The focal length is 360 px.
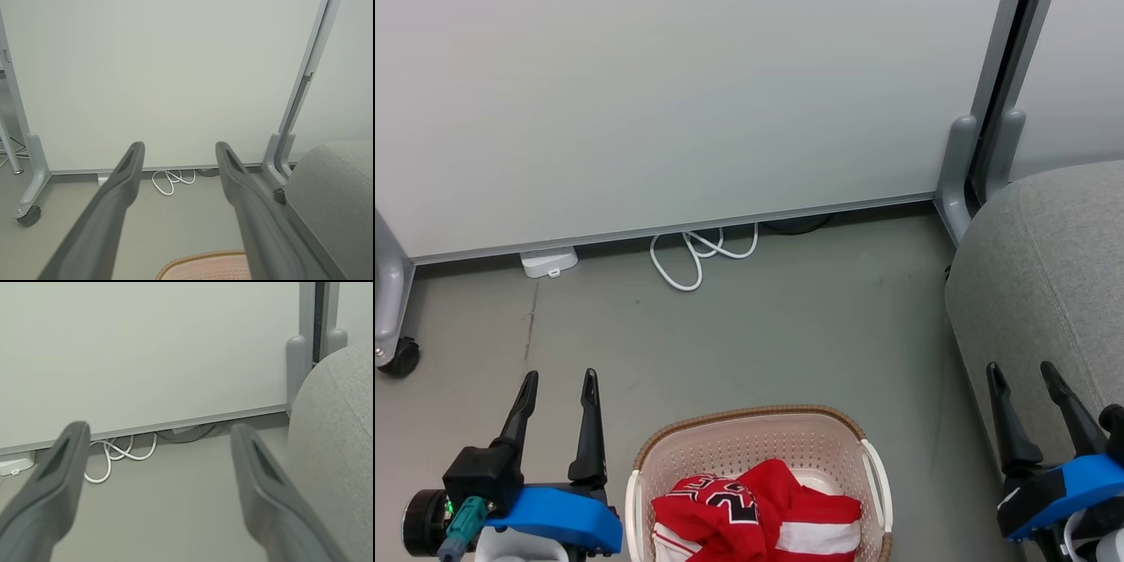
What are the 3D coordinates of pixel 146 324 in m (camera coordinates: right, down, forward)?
(-0.078, -0.191, 0.688)

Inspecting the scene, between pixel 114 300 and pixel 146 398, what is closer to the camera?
pixel 114 300

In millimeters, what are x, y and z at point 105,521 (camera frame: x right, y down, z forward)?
(-167, 203, 722)

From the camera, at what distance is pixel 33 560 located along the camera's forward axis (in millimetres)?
68

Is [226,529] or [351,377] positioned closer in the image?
[351,377]

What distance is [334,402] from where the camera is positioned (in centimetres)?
39.0

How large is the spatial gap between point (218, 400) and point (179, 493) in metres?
0.222

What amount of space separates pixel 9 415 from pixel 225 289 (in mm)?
552

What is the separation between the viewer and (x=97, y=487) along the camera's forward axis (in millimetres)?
805

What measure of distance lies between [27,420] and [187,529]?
1.455 feet

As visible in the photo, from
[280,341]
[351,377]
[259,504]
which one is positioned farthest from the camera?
[280,341]

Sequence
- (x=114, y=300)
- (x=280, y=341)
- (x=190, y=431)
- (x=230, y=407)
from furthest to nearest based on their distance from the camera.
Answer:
(x=190, y=431), (x=230, y=407), (x=280, y=341), (x=114, y=300)

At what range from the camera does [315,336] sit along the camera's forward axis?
29.02 inches

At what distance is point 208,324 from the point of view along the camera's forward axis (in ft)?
2.281

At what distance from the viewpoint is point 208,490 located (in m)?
0.752

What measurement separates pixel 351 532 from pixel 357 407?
0.123 m

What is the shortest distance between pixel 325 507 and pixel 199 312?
0.447m

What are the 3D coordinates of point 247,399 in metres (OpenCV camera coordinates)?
(0.135, -0.051, 0.804)

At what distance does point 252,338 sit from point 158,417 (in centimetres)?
27.1

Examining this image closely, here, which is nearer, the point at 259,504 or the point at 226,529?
the point at 259,504

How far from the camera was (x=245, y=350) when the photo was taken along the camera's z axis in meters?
0.734

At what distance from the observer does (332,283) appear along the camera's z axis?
2.180ft

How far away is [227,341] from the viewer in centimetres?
71.8
